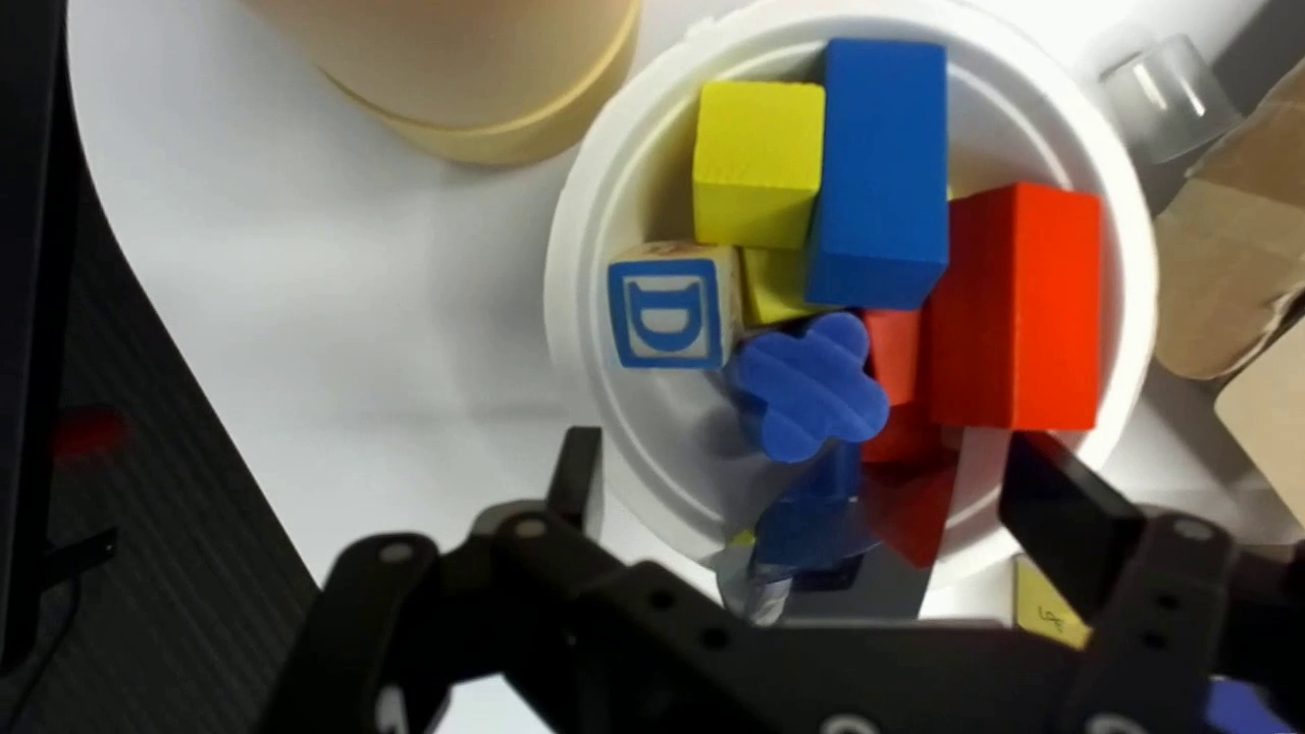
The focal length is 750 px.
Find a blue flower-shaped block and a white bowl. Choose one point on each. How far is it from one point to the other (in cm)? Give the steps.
Blue flower-shaped block: at (812, 385), depth ≈ 18.6 cm
White bowl: at (1131, 245), depth ≈ 18.3 cm
Gap in the image plane ≈ 8.5 cm
Depth gap = 18.6 - 18.3 = 0.3 cm
Distance = √(gap in the image plane² + depth gap²) = √(8.5² + 0.3²) = 8.5 cm
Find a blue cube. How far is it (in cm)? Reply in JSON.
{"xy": [883, 168], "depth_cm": 17.0}
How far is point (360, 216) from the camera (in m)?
0.242
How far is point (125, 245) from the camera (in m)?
0.241
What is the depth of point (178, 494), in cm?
109.0
